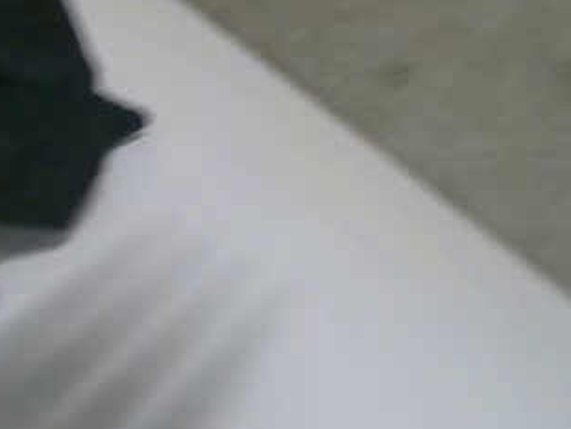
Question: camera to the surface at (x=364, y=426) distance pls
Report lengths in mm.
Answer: The depth is 409 millimetres.

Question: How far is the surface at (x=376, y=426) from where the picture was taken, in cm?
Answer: 41.6 centimetres from the camera.

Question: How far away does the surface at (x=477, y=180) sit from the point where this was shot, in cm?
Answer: Maybe 71.7 centimetres.

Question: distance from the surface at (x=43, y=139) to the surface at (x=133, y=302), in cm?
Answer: approx 10.7 centimetres

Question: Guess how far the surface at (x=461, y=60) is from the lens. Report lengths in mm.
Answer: Roughly 683 millimetres.

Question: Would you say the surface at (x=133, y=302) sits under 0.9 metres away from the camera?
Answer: yes

